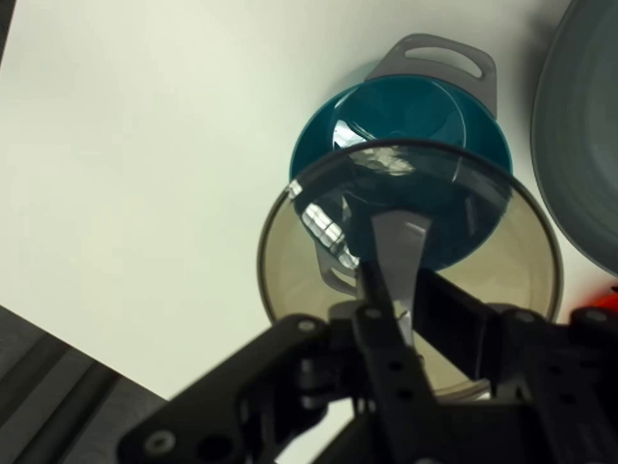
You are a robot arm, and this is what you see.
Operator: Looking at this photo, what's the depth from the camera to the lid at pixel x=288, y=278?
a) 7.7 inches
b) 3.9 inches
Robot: a
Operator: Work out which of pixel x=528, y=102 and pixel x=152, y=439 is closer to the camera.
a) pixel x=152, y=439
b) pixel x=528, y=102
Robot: a
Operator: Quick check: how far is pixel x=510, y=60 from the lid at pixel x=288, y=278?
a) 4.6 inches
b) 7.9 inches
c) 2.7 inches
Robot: b
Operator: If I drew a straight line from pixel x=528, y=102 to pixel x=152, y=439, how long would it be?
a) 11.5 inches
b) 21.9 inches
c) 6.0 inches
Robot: a
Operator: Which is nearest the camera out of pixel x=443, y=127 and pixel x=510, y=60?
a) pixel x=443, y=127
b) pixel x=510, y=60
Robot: a
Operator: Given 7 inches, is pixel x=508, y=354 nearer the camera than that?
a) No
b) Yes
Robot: b
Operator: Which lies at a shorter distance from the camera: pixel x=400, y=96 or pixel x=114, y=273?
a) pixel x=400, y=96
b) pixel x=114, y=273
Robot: a
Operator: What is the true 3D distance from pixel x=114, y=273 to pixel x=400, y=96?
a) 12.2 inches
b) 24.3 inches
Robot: a
